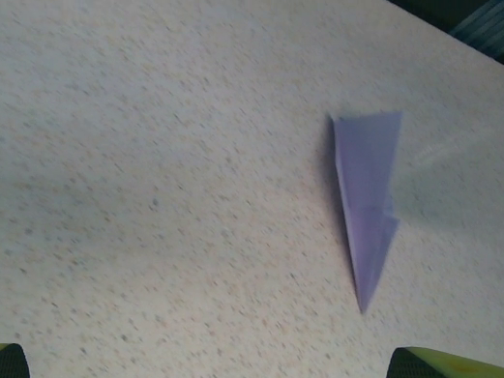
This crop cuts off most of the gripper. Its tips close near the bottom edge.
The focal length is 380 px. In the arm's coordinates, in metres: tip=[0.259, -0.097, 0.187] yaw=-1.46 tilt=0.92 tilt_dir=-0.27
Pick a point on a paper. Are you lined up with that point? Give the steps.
Paper: at (366, 140)
Spot straight below the gripper: (88, 366)
Offset right in the picture ≈ 0.235 m
Offset up in the picture ≈ 0.211 m
Picture right, in the arm's axes = (cos(yaw), sin(yaw)) = (cos(-1.46), sin(-1.46)) = (0.111, -0.994)
Picture up, in the arm's axes = (-sin(yaw), cos(yaw)) = (0.994, 0.111)
Move = offset right × picture right + offset up × picture up = 0.235 × (0.111, -0.994) + 0.211 × (0.994, 0.111) = (0.236, -0.210) m
Goal = tip + move = (0.259, -0.097) + (0.236, -0.210) = (0.495, -0.307) m
Distance to move = √(0.236² + (-0.210)²) = 0.316 m
Lined up (within 0.02 m)? 0.316 ≥ 0.02, so no
